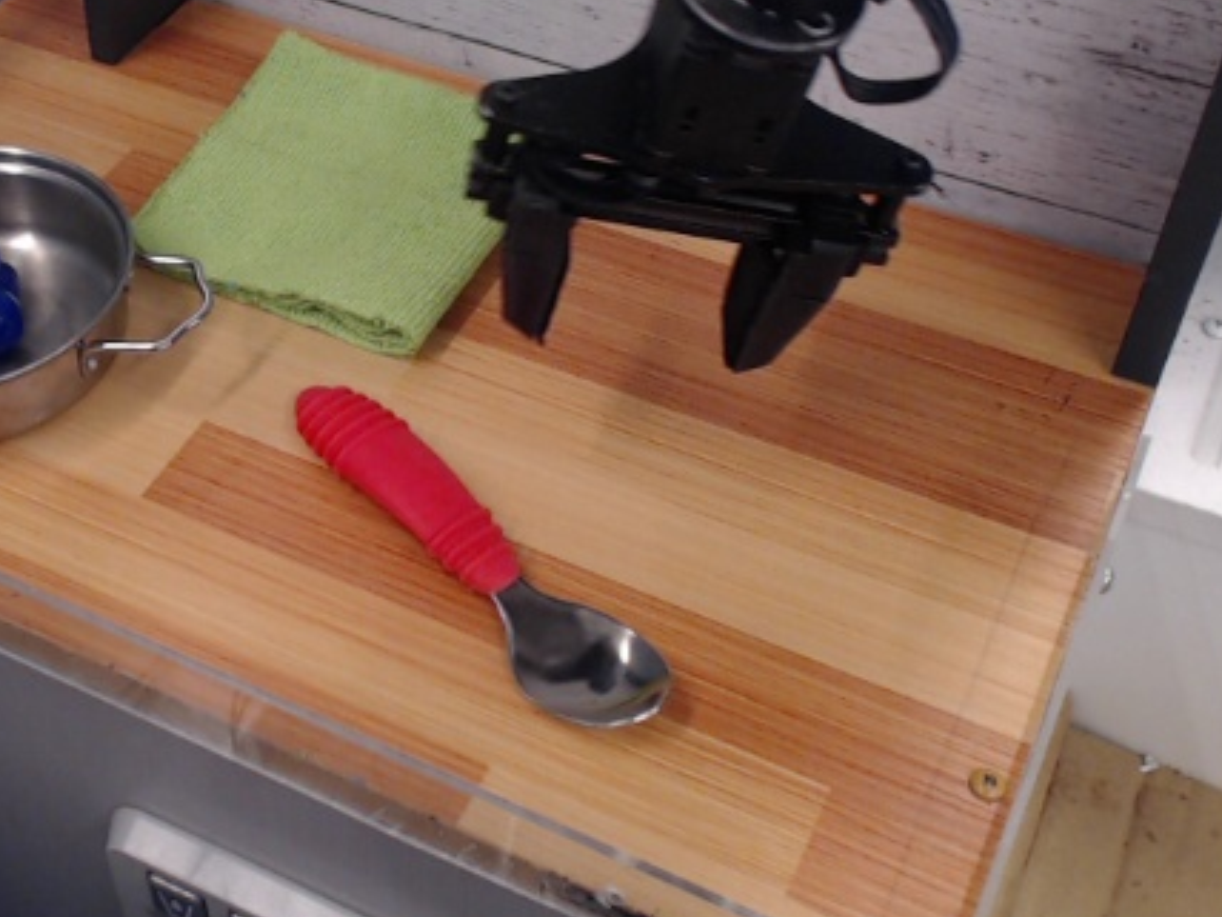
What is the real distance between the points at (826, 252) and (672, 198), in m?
0.04
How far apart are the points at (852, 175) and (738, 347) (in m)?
0.06
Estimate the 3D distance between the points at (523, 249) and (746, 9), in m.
0.08
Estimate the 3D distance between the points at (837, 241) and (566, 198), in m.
0.06
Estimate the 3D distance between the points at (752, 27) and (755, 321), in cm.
9.9
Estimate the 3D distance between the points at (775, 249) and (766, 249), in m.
0.009
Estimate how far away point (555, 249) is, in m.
0.40
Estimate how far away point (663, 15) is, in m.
0.39
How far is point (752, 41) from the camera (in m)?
0.34
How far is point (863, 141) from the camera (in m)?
0.39
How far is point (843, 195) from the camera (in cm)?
39.7
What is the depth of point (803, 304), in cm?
40.9
